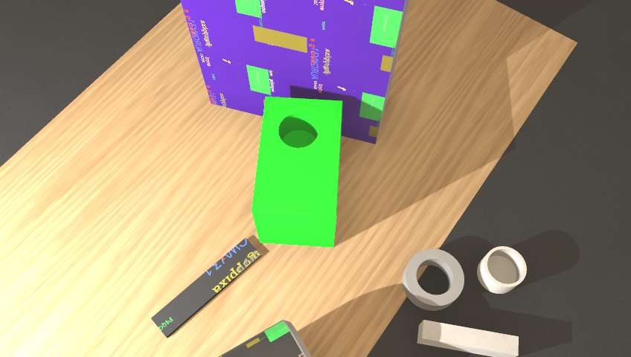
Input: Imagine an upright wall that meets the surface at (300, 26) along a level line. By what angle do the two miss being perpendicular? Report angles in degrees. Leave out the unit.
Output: 90
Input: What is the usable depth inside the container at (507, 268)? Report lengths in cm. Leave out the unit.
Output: 1.8
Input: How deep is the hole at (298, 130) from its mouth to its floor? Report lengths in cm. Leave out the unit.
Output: 2.8
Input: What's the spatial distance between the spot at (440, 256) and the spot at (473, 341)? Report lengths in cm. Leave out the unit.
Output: 7.6
